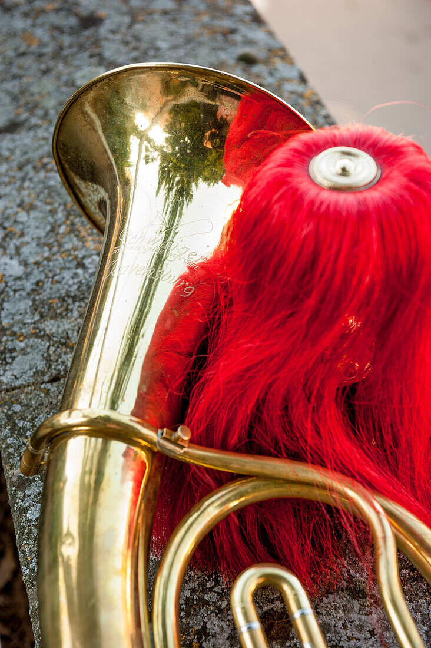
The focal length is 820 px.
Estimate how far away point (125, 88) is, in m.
0.848
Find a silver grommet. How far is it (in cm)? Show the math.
Location: (344, 169)
Opposite edges: (308, 167), (380, 172)
Size in the image = √((380 − 308)² + (172 − 167)²) = 72 px
True size ≈ 5.9 cm
Depth = focal length × true size ÷ size in the image = 820 × 5.9 ÷ 72 = 67.2 cm
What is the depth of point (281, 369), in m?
0.719
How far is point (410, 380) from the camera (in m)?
0.714
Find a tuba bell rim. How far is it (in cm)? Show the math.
Location: (152, 68)
Opposite edges: (51, 146), (255, 83)
Size in the image = √((255 − 51)² + (146 − 83)²) = 214 px
True size ≈ 21.5 cm
Depth = focal length × true size ÷ size in the image = 820 × 21.5 ÷ 214 = 82.4 cm
